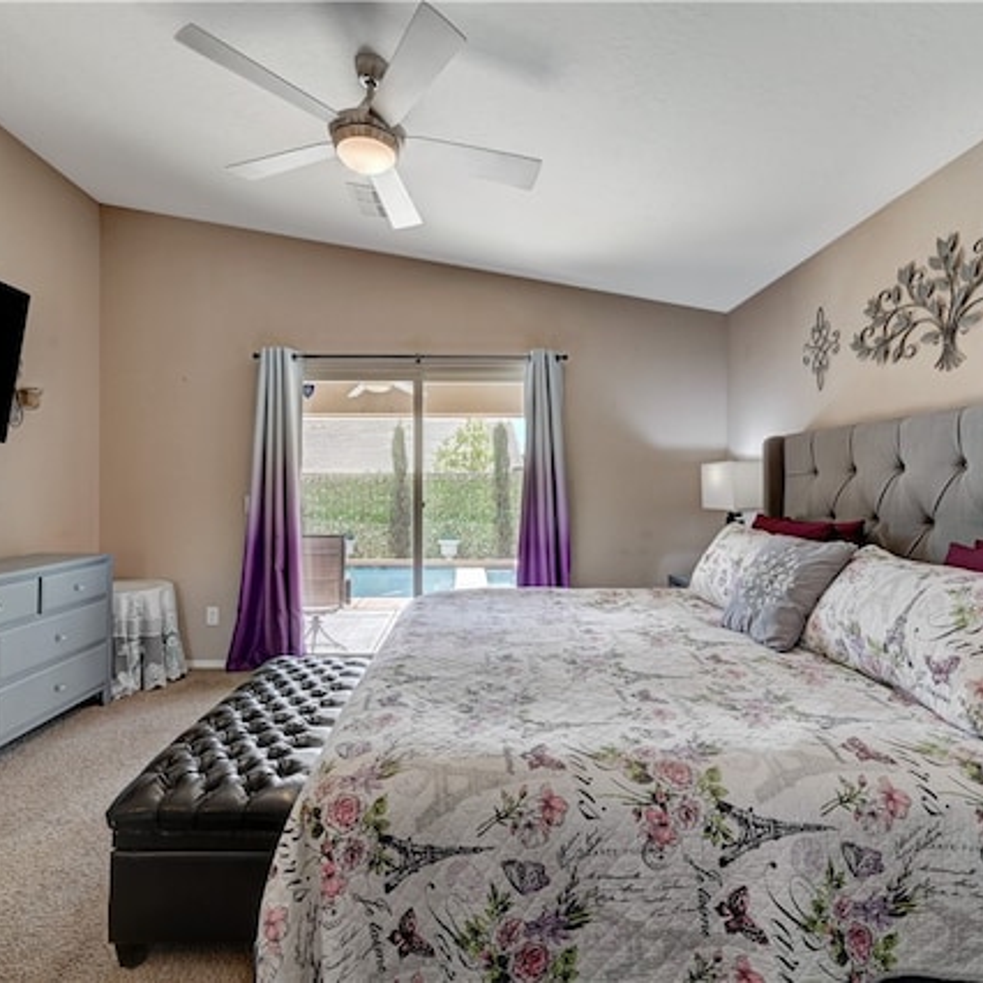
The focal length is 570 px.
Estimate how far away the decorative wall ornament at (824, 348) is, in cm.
270.1
